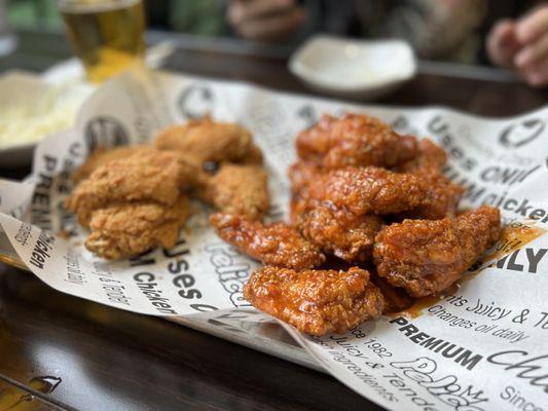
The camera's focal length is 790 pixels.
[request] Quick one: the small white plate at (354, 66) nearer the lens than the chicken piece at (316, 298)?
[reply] No
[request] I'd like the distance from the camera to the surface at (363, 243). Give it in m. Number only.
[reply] 0.491
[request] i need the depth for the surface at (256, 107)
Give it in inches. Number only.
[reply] 27.1
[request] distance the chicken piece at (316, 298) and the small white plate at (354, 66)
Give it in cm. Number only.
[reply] 36.0
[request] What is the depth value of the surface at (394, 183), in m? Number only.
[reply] 0.504
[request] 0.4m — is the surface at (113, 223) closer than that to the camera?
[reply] No
